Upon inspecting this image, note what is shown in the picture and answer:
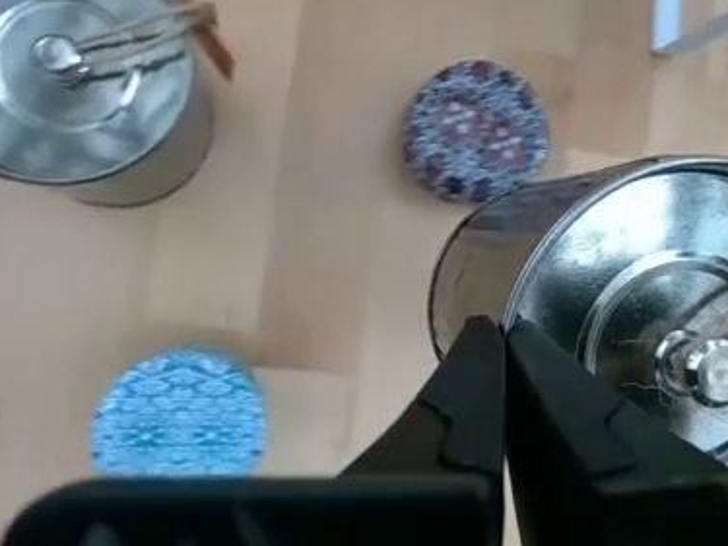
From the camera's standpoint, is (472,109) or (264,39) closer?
(472,109)

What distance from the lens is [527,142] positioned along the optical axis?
0.264 metres

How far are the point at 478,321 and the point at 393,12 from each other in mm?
233

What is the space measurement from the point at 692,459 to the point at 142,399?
220mm

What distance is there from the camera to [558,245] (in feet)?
0.376

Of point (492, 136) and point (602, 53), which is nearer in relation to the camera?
point (492, 136)

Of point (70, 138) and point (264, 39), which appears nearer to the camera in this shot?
point (70, 138)

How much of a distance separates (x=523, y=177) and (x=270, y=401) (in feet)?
0.487

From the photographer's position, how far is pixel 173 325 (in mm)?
282

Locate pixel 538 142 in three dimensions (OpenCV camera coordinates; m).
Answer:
(0.077, -0.057, 0.266)

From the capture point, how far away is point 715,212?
0.116m

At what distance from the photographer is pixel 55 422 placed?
10.88 inches

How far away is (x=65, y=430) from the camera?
277mm

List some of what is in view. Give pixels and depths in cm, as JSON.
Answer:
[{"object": "blue holder", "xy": [177, 414], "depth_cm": 24.7}, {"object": "silvery tin", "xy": [63, 65], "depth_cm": 18.9}, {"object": "purple holder", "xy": [478, 131], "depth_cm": 26.0}]

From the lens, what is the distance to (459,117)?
259 millimetres

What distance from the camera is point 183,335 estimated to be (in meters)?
0.283

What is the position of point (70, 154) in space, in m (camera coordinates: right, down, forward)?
(-0.085, -0.035, 0.194)

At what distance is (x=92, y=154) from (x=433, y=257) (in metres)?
0.156
